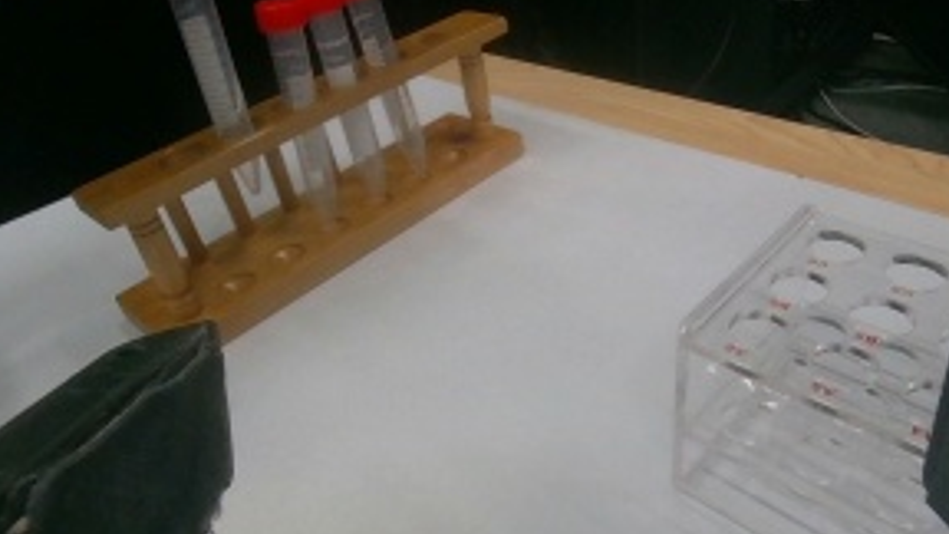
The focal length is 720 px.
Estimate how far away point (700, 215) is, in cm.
37.3
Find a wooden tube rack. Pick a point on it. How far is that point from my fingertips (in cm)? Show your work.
Where the fingertips would meet: pixel (559, 350), depth ≈ 11.2 cm
Wooden tube rack: pixel (225, 281), depth ≈ 36.0 cm
Ahead = object depth − fingertip depth = 36.0 − 11.2 = 24.8 cm
Right of the fingertips ≈ -14.8 cm
Down from the fingertips ≈ -2.0 cm
Straight-line distance = √(ahead² + right² + down²) = √(24.8² + (-14.8)² + (-2.0)²) = 28.9 cm
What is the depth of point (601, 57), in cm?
163.4
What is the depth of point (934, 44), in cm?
156.6
